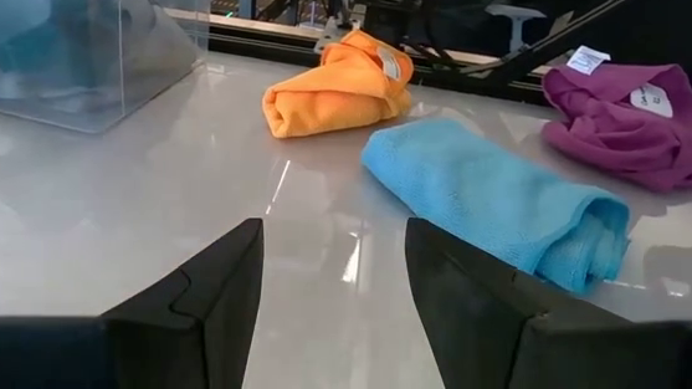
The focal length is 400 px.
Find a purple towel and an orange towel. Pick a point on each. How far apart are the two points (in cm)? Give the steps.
Purple towel: at (626, 132), depth ≈ 32.8 cm
Orange towel: at (350, 95), depth ≈ 35.4 cm
Difference in the image plane ≈ 22.8 cm
Depth difference = 35.4 - 32.8 = 2.6 cm
Distance = √(difference in the image plane² + depth difference²) = √(22.8² + 2.6²) = 22.9 cm
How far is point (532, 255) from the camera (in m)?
0.216
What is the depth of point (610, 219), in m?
0.262
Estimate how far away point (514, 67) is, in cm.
46.6
